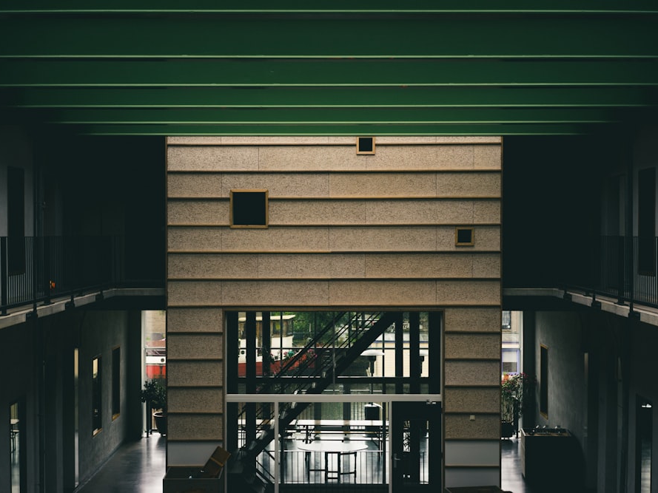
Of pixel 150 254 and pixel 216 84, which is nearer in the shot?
pixel 216 84

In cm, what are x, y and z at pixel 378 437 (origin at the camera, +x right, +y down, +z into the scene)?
(89, 345, 1352)

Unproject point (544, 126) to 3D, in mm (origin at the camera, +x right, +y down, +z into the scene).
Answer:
(3456, -1924, 12023)

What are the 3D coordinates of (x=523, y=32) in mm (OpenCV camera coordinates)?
(1770, -1952, 6816)

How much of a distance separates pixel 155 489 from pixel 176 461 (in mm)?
1874

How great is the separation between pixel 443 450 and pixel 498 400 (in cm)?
129

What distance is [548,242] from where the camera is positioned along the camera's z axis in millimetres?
14149

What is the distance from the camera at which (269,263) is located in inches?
518

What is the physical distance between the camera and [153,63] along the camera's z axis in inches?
318

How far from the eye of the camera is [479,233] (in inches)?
515

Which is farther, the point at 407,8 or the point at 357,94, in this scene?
the point at 357,94

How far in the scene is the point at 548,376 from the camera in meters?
17.5

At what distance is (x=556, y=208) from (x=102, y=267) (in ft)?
29.0

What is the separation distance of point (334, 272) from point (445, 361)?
8.19ft

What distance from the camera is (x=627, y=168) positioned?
12.8 metres

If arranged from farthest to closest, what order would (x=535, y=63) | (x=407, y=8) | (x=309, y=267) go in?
(x=309, y=267) > (x=535, y=63) > (x=407, y=8)

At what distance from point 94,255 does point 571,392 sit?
9.98 meters

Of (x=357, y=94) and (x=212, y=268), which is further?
(x=212, y=268)

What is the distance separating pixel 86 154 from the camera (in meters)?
15.2

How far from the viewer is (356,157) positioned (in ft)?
43.2

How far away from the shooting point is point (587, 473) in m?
14.7

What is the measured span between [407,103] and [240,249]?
4.92 m

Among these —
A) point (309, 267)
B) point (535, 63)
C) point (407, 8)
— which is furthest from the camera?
point (309, 267)
